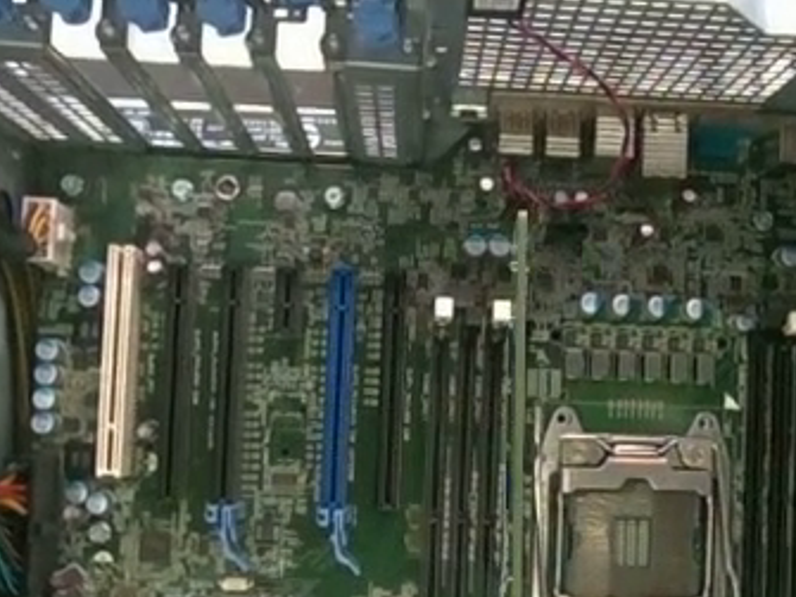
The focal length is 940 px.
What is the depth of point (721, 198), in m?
0.375
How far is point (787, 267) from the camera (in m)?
0.374
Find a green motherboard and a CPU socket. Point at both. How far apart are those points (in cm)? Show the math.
Green motherboard: pixel (281, 583), depth ≈ 35.7 cm
CPU socket: pixel (635, 545), depth ≈ 36.3 cm
Gap across the image ≈ 13.7 cm
Depth gap = 36.3 − 35.7 = 0.6 cm
Total distance = √(gap across the image² + depth gap²) = √(13.7² + 0.6²) = 13.7 cm
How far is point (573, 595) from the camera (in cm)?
36.1
